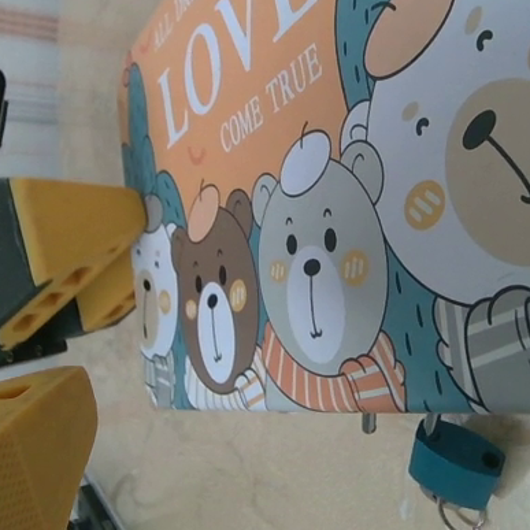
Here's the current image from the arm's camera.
Q1. How far away does the small blue padlock sit from the point where this was shot? I need it in centimetres. Number only.
A1. 14.5

Q2. in gripper-cam coordinates, is the small blue padlock an up move or a down move?
A2. down

Q3. How far left/right must the TCP travel to sit in line with the small blue padlock? I need it in centimetres. Number only. Count right as positive.
A3. 3.3

